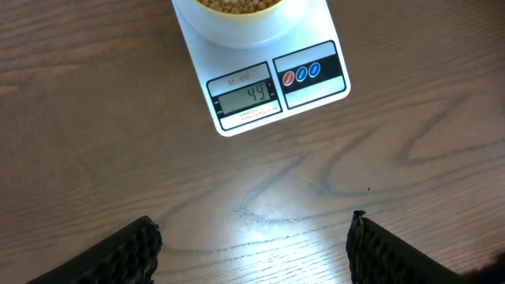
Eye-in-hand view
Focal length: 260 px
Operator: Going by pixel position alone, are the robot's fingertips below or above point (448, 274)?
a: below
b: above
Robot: b
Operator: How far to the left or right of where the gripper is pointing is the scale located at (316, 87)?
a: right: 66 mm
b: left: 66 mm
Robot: a
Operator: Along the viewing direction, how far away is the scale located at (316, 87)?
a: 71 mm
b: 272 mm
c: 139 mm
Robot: b
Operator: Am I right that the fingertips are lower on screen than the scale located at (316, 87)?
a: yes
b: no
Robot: a
